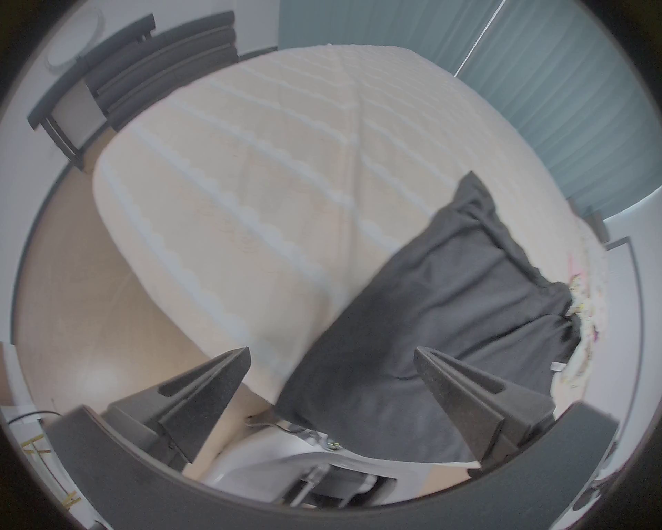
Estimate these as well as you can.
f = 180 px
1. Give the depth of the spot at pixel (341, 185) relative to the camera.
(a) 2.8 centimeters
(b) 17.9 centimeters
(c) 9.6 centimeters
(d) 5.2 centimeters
(b)
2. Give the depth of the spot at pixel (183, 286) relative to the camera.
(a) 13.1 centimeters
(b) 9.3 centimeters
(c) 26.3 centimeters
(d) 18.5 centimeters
(a)
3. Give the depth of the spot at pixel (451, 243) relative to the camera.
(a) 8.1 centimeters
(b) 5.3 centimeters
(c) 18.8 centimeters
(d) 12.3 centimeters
(c)
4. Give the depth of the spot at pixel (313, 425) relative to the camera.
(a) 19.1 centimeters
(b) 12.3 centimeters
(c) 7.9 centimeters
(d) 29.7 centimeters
(b)
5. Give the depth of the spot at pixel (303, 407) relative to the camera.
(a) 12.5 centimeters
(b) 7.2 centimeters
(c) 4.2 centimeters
(a)
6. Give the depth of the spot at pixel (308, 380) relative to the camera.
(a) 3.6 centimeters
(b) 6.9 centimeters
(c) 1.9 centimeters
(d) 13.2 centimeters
(d)
